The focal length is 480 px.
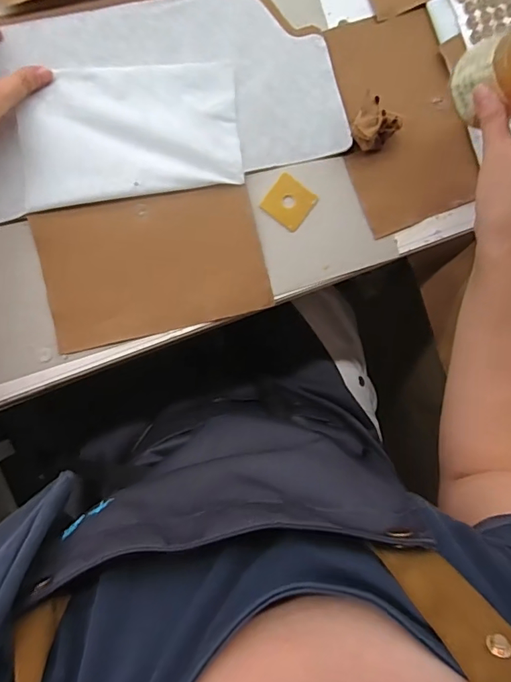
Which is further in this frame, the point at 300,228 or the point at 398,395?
the point at 398,395

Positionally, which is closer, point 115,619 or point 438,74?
point 115,619

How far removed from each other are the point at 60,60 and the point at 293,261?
28.5 centimetres

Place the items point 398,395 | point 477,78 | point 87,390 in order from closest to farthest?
1. point 477,78
2. point 87,390
3. point 398,395

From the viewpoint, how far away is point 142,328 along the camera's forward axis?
0.452 metres

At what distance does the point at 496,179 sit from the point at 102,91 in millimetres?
355

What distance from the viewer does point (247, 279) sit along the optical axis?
17.93 inches

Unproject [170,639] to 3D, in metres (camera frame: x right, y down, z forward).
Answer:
(-0.040, 0.140, 0.223)

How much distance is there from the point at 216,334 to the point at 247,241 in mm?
184

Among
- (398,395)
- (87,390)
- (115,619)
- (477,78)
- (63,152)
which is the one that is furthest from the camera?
(398,395)

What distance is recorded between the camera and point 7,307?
0.439m

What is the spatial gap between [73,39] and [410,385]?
0.664 metres

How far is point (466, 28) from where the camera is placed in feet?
1.519

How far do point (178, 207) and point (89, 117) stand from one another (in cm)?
11.4

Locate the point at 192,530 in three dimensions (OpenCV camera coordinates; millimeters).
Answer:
(-34, 103, 258)

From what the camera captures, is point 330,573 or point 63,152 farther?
point 63,152

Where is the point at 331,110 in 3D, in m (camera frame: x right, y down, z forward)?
(0.073, -0.222, 0.457)

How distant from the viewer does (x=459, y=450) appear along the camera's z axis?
428 mm

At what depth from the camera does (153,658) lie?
216mm

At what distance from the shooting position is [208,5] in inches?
17.75

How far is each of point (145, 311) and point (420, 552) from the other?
311 millimetres

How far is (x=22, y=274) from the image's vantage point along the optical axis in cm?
43.7

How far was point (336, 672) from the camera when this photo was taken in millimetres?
202
